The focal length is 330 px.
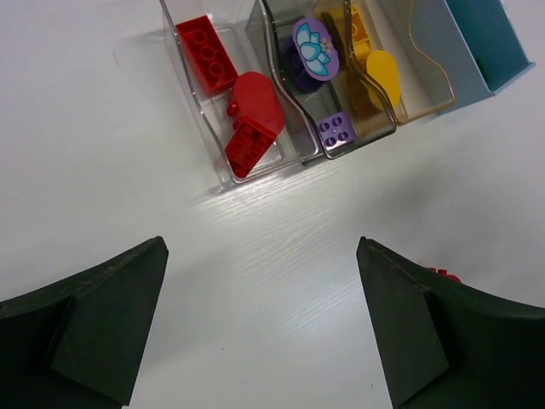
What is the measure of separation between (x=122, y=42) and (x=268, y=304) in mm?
282

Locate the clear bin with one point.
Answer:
(200, 112)

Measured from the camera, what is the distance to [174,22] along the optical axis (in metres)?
0.316

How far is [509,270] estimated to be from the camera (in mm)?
431

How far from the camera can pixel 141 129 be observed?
0.303 metres

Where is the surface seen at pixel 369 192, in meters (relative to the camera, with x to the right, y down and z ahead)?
(0.104, -0.013, 0.372)

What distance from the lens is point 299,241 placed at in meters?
0.344

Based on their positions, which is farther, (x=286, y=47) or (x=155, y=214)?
(x=286, y=47)

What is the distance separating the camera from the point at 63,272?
10.94 inches

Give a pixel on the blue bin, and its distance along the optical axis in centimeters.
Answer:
(490, 35), 37.7 centimeters

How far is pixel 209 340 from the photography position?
0.311 meters

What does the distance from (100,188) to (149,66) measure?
0.121 metres

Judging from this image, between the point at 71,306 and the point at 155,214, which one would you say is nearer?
the point at 71,306

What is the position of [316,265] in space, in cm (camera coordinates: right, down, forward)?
(4.2, 6.3, 34.8)

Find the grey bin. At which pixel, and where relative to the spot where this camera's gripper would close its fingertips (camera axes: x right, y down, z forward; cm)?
(298, 119), offset (2.7, -9.4, 14.7)

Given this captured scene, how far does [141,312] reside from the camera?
0.408 feet

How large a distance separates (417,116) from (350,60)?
8.6cm

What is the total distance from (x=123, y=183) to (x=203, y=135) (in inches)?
3.39

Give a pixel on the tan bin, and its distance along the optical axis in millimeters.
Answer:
[409,77], 398 millimeters

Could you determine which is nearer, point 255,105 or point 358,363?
point 255,105

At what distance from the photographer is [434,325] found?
3.10 inches
